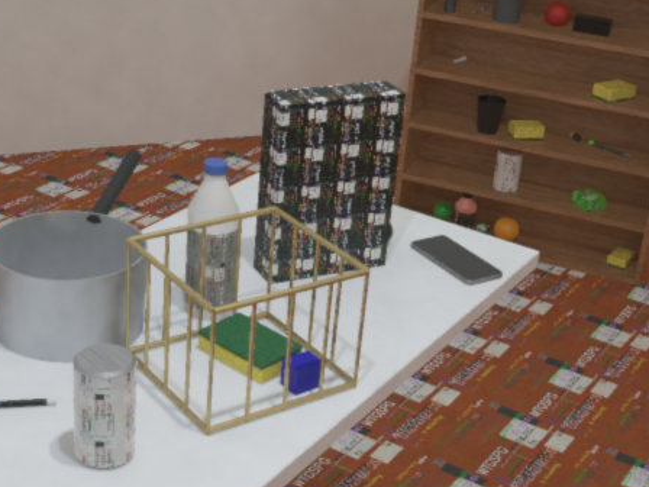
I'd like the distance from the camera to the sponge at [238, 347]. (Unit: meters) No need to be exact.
Around 1.5m

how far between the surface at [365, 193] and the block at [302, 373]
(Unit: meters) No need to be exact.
Around 0.4m

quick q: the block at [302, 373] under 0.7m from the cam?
No

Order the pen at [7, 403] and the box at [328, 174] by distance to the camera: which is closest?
The pen

